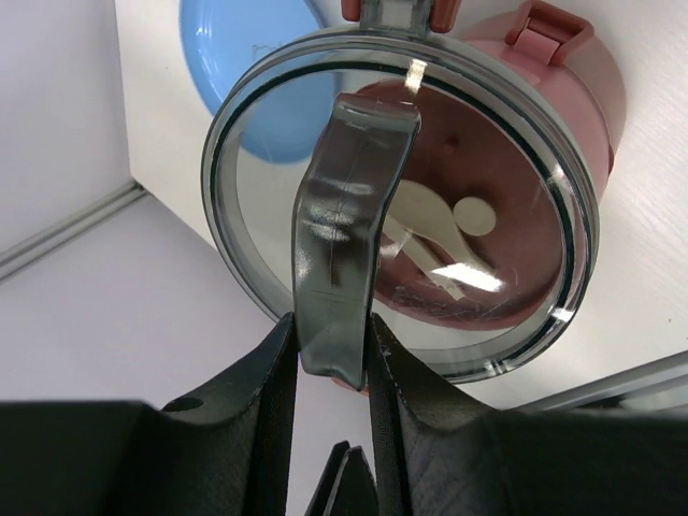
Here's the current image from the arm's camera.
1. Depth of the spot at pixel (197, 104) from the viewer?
53.3 centimeters
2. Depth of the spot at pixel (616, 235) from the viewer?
33.3 centimeters
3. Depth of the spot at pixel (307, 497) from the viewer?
65.9 centimeters
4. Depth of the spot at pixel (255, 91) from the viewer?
14.0 centimeters
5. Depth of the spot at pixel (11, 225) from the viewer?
63.5 centimeters
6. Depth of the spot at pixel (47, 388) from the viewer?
61.5 centimeters
